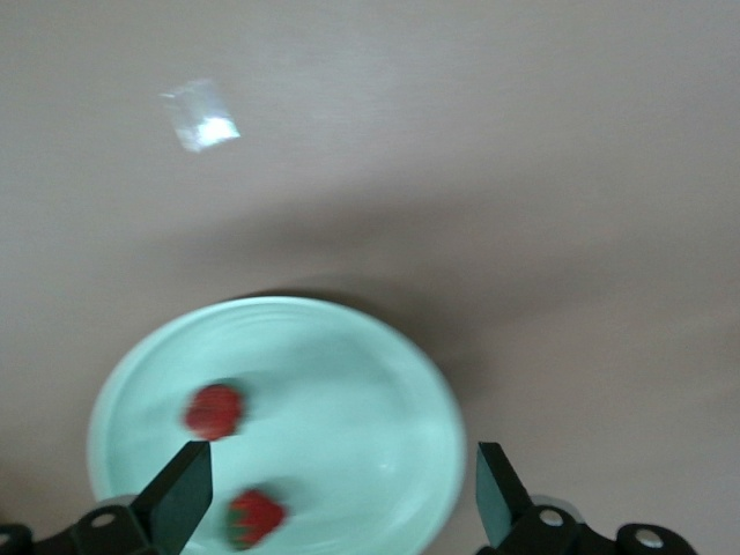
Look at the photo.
1. Tell me the sideways offset of the strawberry at x=256, y=515 relative to the end effector. Report lengths in centimeters. Number only. Use signs: + is left.
5.7
2. Is the arm lined up on the plate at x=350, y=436, give or take 2.5 cm?
no
3. Work out how far the strawberry at x=256, y=515 is from the camera's viewpoint. Report lengths in centimeters. Number only.
25.4
4. Teleop check: in the wrist view, should I jog up or down to line up with the strawberry at x=256, y=515, and how far, in centimeters? Number only. Use signs: + is down.
7.8
5. What forward advance puts the fingertips level with the plate, in centimeters? Number only.
9.8
